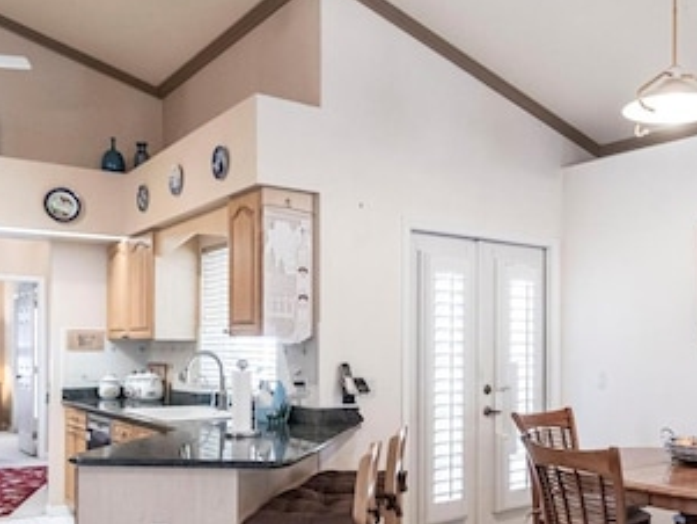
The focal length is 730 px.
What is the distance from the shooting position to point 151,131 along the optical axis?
22.0ft

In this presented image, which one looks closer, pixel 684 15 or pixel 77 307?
pixel 684 15

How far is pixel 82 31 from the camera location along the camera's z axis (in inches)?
236

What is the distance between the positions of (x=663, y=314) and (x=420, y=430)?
1.70 metres

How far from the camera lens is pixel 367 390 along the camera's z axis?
163 inches

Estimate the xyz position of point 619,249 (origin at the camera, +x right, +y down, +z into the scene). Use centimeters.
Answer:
(182, -9, 474)

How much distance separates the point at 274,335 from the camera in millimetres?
3943

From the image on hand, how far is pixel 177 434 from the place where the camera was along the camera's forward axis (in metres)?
3.63

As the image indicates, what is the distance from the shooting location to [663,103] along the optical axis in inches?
118

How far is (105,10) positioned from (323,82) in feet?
6.93

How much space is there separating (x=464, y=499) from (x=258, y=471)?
1991 millimetres

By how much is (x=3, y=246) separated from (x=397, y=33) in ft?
22.9

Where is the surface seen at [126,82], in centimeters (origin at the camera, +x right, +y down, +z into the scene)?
(-179, -145, 662)

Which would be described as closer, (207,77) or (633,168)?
(633,168)

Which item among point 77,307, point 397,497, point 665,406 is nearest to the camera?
point 397,497

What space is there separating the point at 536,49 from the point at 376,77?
3.26ft

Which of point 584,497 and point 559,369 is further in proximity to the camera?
point 559,369

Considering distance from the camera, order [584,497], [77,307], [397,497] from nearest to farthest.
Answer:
[584,497] < [397,497] < [77,307]

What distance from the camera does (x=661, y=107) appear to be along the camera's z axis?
3.03 meters

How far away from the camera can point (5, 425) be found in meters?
11.3

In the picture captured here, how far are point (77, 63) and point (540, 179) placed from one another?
152 inches

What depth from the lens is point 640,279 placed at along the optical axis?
180 inches

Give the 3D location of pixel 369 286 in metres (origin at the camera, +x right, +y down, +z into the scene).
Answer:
(0.14, 0.15, 4.27)
